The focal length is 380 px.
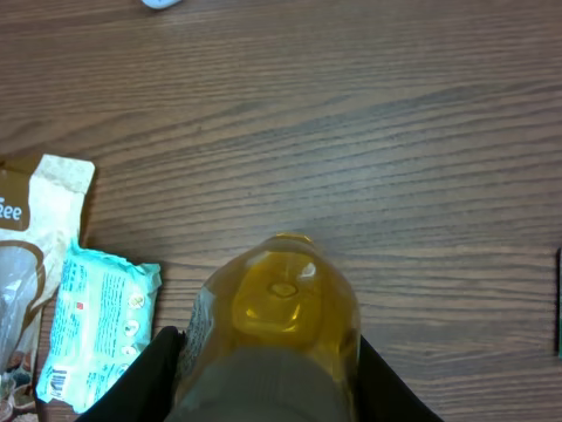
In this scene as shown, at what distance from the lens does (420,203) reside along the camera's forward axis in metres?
0.28

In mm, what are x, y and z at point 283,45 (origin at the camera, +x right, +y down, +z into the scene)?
(2, -133, 303)

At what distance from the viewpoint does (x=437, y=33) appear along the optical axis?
0.958 ft

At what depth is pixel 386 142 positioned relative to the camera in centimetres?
28.6

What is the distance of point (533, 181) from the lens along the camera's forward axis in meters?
0.27

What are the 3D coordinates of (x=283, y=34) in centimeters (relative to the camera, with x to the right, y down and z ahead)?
(0.2, -14.2, 30.4)

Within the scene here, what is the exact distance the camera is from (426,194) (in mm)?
279

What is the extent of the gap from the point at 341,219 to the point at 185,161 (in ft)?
0.43

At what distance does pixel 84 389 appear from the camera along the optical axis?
266mm

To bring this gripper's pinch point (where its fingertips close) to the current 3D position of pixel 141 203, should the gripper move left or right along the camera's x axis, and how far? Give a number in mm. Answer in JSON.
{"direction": "left", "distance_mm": 109}

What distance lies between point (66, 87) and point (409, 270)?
315 millimetres

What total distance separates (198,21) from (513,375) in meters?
0.36

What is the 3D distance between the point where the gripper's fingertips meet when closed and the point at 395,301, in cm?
19.9

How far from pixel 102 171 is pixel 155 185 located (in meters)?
0.05

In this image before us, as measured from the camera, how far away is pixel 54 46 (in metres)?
0.32

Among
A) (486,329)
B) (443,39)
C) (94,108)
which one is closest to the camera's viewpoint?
(486,329)

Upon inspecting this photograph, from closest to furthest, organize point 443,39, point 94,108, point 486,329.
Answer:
1. point 486,329
2. point 443,39
3. point 94,108

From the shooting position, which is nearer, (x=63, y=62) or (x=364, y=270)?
(x=364, y=270)

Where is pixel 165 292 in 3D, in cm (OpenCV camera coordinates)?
(-8.8, 6.2, 28.9)

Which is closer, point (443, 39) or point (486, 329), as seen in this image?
point (486, 329)

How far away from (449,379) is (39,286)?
30.5cm

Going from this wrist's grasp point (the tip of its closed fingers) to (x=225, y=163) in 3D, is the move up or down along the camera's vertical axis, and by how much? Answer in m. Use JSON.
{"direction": "up", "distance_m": 0.071}

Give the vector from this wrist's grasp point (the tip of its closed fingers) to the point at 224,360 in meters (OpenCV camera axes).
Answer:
(-0.008, -0.008, -0.029)

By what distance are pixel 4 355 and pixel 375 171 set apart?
301 millimetres

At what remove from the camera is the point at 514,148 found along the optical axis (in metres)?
0.28

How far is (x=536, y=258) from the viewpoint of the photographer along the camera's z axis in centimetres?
26.8

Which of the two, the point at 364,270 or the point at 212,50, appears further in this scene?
the point at 212,50
